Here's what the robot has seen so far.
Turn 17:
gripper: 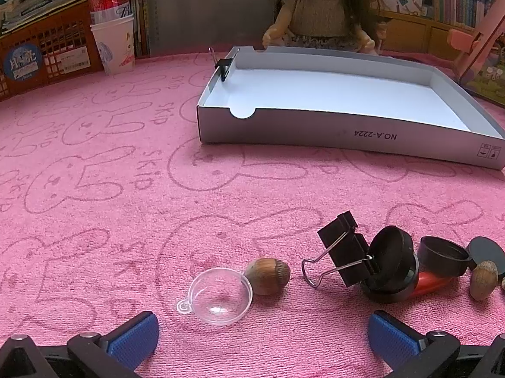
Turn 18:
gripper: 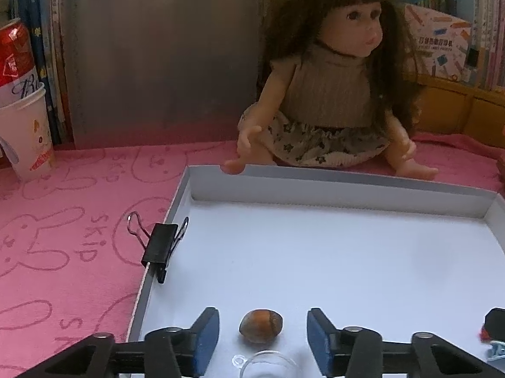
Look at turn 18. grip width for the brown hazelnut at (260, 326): 24mm
